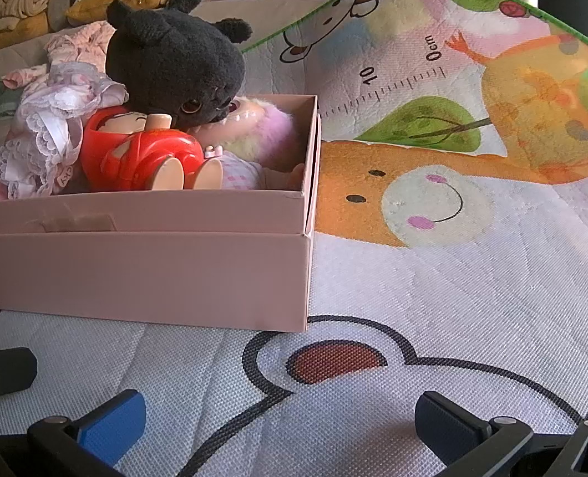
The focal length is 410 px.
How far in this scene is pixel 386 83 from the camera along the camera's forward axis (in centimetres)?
55.2

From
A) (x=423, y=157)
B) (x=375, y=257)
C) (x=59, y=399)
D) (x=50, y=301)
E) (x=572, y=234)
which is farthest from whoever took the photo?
(x=423, y=157)

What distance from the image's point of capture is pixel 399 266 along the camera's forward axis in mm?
233

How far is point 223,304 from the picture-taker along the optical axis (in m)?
0.18

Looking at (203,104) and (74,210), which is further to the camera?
(203,104)

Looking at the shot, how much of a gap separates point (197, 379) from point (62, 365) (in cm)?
6.6

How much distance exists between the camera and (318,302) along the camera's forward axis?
0.671ft

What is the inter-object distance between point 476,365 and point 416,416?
55 millimetres

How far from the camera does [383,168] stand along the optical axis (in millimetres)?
362

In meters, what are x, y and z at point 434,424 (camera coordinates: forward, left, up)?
(0.110, -0.043, -0.054)

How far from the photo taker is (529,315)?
0.20 meters

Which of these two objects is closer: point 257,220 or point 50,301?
point 257,220

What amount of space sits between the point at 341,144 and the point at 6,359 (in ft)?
1.16

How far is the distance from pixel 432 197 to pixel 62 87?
0.878 ft

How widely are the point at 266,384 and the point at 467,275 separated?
0.14 meters

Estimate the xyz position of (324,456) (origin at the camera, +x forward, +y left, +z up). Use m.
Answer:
(0.130, -0.011, -0.075)

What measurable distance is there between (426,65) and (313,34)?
25.5 centimetres

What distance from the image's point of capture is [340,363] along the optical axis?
0.17m

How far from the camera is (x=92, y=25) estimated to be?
121.3 centimetres

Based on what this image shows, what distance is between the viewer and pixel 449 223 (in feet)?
0.92

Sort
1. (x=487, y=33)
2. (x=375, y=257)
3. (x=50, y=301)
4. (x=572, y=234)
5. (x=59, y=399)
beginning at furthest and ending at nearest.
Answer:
(x=487, y=33), (x=572, y=234), (x=375, y=257), (x=50, y=301), (x=59, y=399)

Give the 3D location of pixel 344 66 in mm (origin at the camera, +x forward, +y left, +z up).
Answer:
(604, -78, 270)
